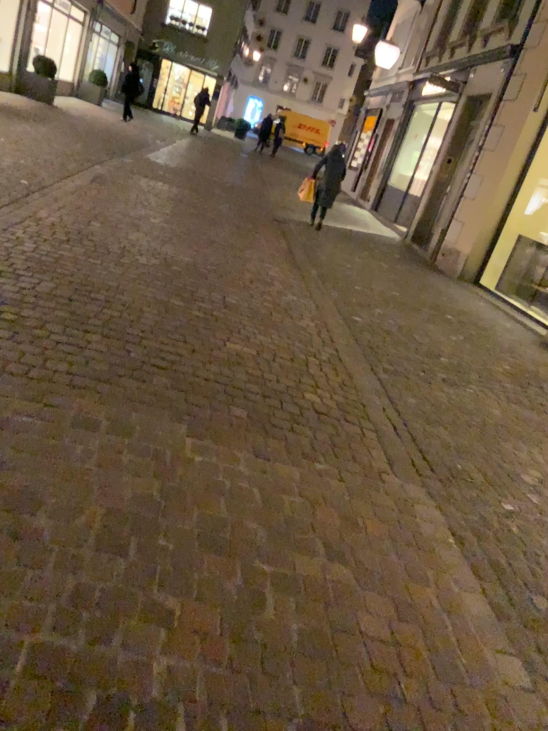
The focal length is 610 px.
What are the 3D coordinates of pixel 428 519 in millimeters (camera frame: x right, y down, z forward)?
(677, 708, 2664)

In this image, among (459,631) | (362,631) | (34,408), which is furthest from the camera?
(34,408)

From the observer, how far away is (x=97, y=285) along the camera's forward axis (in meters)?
3.98

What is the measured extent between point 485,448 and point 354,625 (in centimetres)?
205

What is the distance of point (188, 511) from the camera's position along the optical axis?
6.97ft

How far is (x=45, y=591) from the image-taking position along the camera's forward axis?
1.61 meters

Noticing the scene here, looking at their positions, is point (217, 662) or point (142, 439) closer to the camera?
point (217, 662)

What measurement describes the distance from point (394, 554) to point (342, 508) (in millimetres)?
281

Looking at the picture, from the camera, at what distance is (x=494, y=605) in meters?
2.24

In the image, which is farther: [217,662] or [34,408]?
[34,408]

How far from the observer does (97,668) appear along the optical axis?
1.45 m

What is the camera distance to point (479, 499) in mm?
2998

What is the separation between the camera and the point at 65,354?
2926 millimetres

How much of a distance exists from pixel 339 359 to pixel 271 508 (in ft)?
7.03

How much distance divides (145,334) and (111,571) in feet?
6.30

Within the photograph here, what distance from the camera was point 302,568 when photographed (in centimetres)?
205

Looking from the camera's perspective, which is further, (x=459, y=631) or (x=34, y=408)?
(x=34, y=408)

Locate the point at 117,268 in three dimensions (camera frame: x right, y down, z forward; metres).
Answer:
(-1.14, -0.65, 4.45)

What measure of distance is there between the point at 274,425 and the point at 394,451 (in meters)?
0.69

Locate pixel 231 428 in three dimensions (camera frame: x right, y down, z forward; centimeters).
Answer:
(-19, 33, 281)

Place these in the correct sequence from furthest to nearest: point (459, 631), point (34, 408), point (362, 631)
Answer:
point (34, 408) > point (459, 631) > point (362, 631)

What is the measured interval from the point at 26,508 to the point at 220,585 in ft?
2.10

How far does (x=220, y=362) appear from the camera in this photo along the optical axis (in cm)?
350
